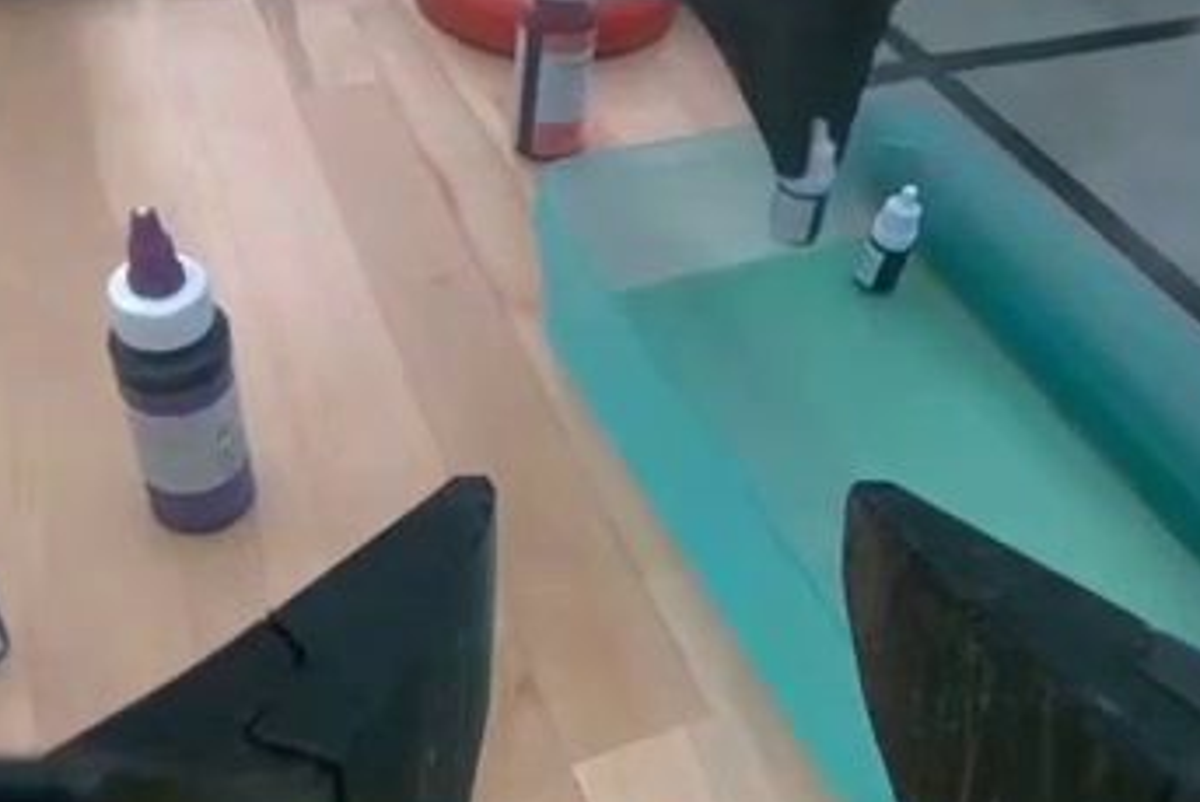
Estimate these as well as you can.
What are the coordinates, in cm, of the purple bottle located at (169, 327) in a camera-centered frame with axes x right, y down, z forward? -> (-10.9, -0.8, 31.5)
